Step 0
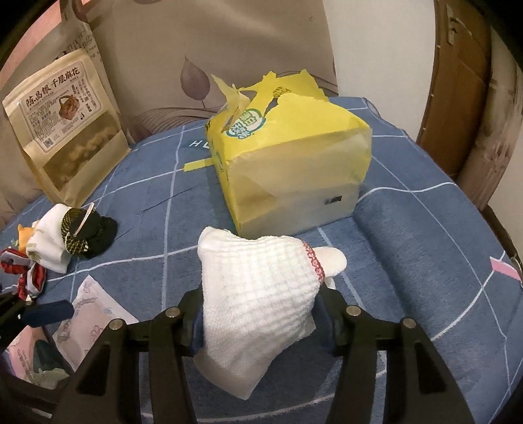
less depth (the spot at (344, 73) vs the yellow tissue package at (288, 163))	The yellow tissue package at (288, 163).
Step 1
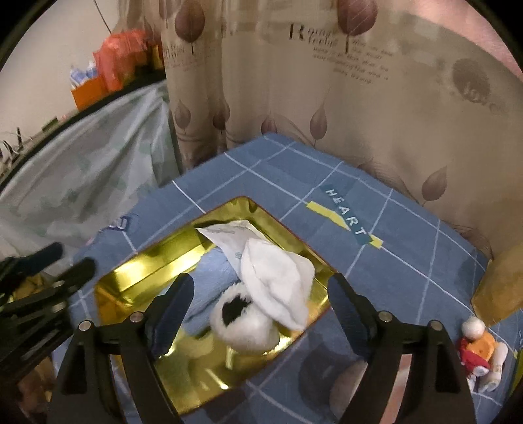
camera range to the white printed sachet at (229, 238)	223 millimeters.
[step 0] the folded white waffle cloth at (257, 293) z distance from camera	84 millimeters.
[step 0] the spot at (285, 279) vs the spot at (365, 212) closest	The spot at (285, 279).
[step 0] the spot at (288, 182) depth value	112 millimeters.
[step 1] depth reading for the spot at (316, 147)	441 millimeters.
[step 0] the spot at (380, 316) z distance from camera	99 millimeters.
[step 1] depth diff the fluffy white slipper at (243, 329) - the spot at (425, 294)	-46 millimeters.
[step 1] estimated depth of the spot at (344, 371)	156 millimeters.
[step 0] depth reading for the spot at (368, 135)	108 millimeters.
